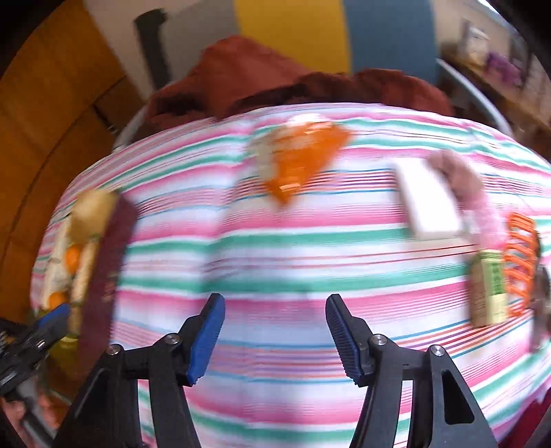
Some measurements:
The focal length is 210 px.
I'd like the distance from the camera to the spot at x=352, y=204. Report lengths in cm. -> 20.3cm.
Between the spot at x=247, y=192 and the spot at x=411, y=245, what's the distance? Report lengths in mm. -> 183mm.
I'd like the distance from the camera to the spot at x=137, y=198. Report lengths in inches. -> 11.5in.
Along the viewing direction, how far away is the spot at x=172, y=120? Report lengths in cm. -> 40.5cm.
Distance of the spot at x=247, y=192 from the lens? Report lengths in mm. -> 238mm.
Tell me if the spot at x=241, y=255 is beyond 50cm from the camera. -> Nope.
